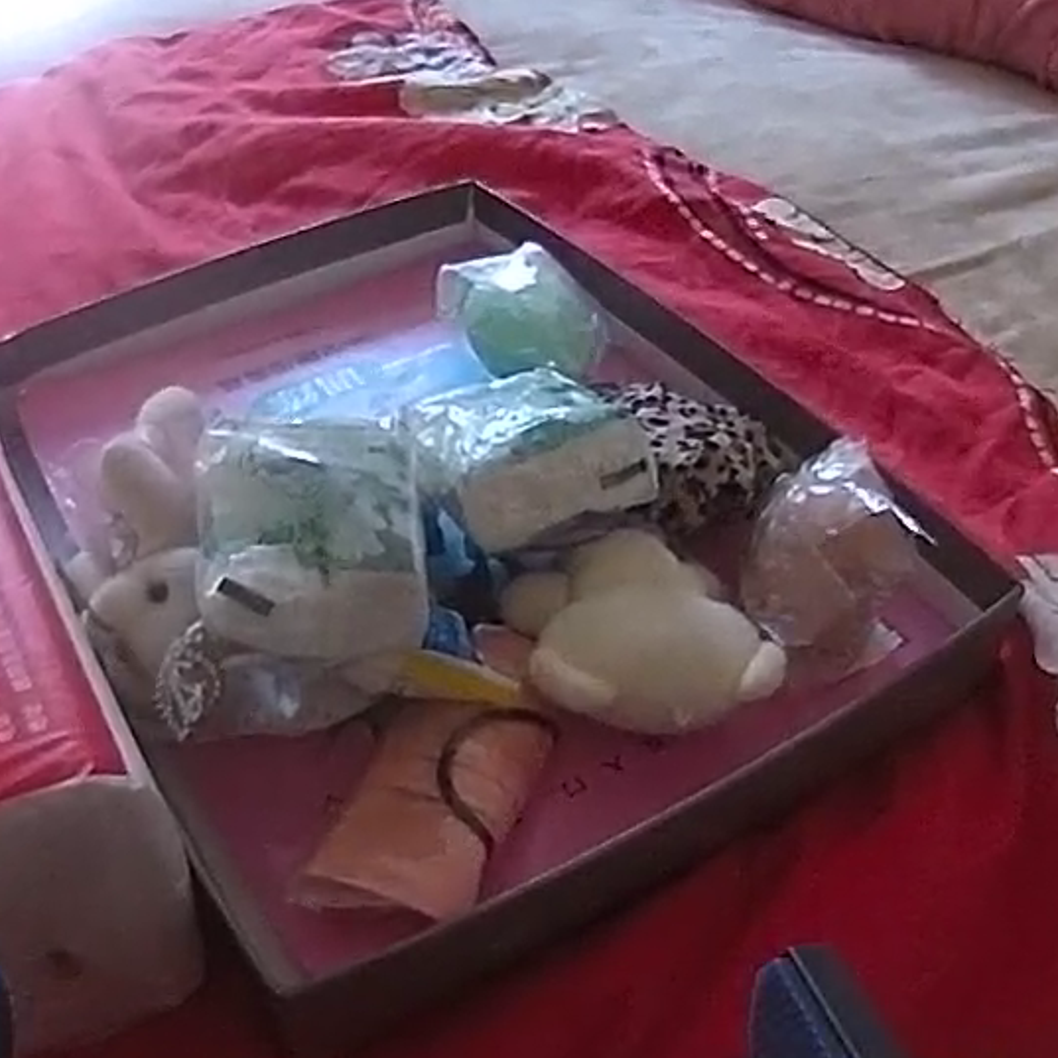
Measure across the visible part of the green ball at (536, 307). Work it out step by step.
Physical size ≈ 4.2 cm
Edges: (479, 359), (570, 277)
Apparent size = √((570 - 479)² + (359 - 277)²) = 122 px
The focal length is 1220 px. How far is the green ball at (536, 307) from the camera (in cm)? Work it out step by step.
Distance = focal length × physical size / apparent size = 1220 × 4.2 / 122 = 42.0 cm
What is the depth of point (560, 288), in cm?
40.3
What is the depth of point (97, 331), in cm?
45.8
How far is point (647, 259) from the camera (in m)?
0.489
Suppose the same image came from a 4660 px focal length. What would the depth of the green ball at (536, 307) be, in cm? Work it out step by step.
Distance = focal length × physical size / apparent size = 4660 × 4.2 / 122 = 160.4 cm
